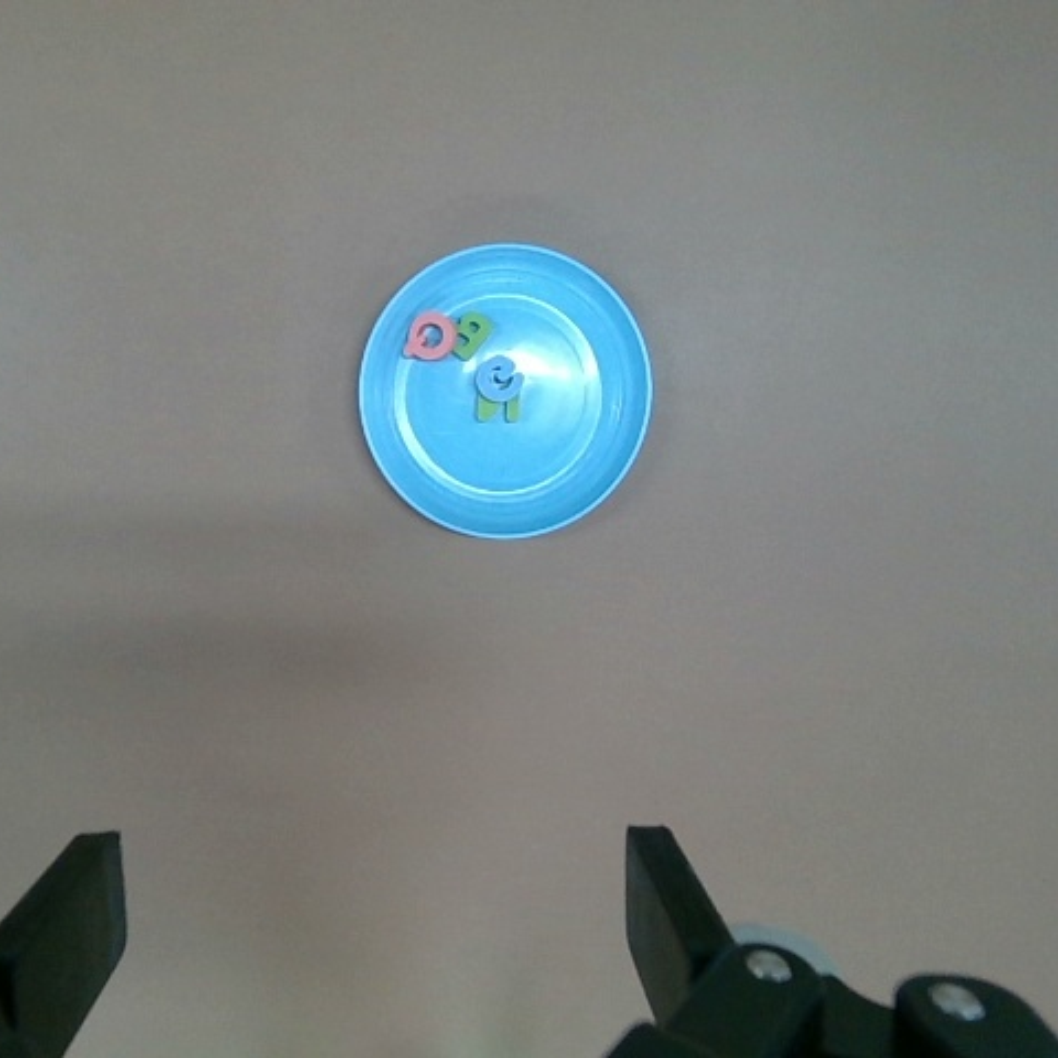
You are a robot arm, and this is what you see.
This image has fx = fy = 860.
What's the distance to the round mid-blue plate from the camera position?
[1] 124.4 centimeters
[2] 58.8 centimeters
[3] 27.8 centimeters
2
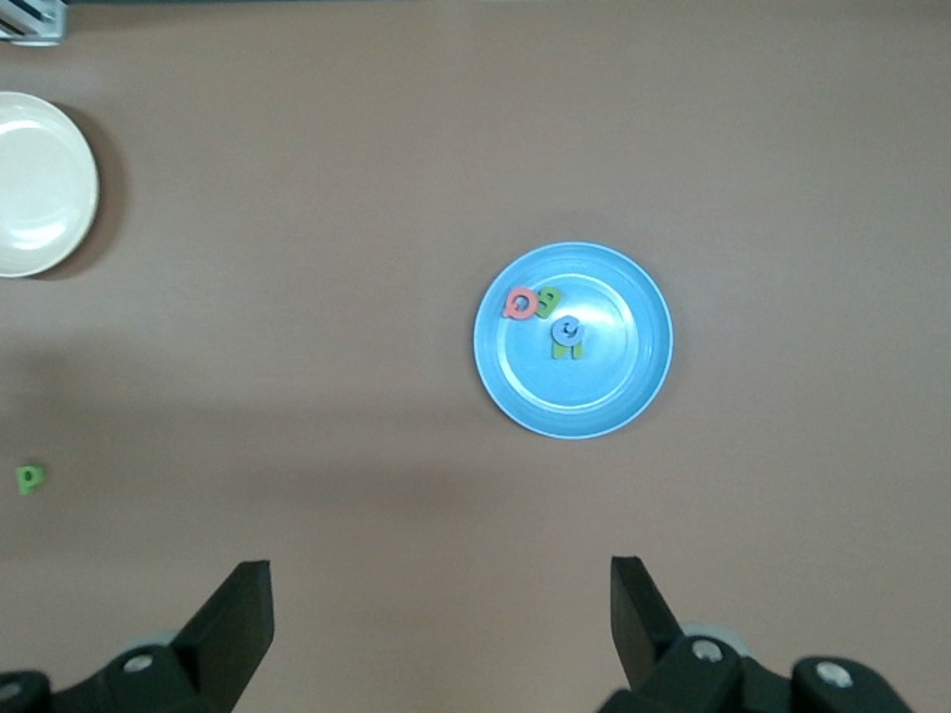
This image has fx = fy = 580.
What's the distance to the round mid-blue plate at (572, 340) from the camera position?
[1] 143.3 centimeters
[2] 91.7 centimeters
[3] 58.7 centimeters
[4] 37.6 centimeters
3
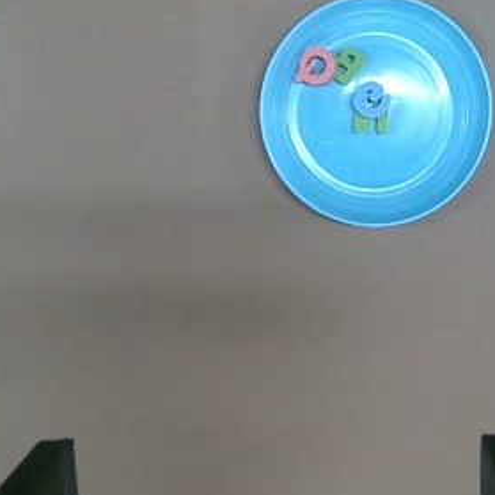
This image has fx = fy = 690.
What's the distance to the round mid-blue plate from the camera position?
[1] 83.9 centimeters
[2] 59.6 centimeters
2
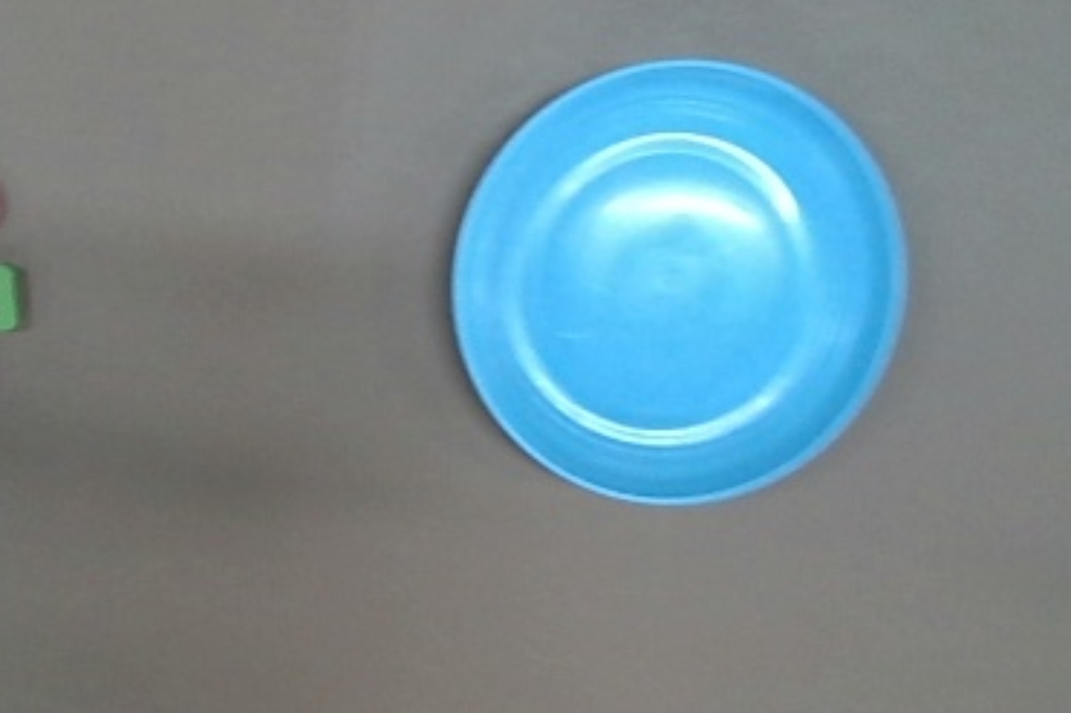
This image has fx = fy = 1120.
What's the distance to the round mid-blue plate from the camera position?
[1] 14.1 centimeters
[2] 21.6 centimeters
[3] 50.6 centimeters
[4] 33.1 centimeters
3
